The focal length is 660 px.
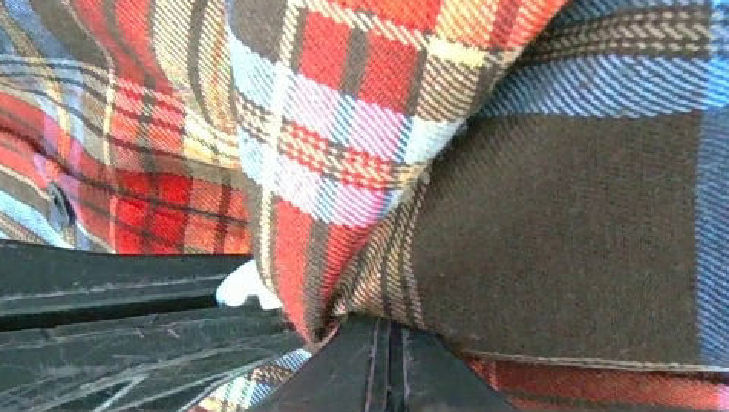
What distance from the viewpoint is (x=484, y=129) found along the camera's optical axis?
0.331 ft

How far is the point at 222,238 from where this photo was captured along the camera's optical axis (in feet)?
0.523

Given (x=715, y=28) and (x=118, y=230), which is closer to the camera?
(x=715, y=28)

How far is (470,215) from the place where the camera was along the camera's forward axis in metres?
0.104

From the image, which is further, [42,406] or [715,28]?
[42,406]

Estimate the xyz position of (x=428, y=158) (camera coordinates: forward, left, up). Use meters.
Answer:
(0.095, -0.009, 0.007)

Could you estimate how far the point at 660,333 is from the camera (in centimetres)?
10.0

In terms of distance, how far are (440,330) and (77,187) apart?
0.377 ft

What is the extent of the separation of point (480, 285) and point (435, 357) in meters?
0.015

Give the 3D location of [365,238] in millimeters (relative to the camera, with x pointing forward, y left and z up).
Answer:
(104, 0, -5)

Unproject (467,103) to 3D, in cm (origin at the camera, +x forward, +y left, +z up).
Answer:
(9.1, -1.4, 1.4)

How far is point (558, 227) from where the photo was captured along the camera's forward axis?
0.331 feet

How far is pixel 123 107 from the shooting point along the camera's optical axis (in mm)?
154

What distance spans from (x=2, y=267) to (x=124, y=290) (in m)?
0.020

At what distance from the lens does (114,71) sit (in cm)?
15.0

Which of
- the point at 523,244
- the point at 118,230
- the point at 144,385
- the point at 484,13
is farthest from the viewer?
the point at 118,230

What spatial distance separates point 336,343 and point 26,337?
53 millimetres

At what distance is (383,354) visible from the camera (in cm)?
10.1

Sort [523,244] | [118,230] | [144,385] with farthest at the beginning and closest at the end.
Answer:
[118,230], [144,385], [523,244]

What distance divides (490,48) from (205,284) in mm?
76

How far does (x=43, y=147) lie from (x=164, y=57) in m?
0.067

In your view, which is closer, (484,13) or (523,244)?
(484,13)

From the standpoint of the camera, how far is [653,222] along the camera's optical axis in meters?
0.097
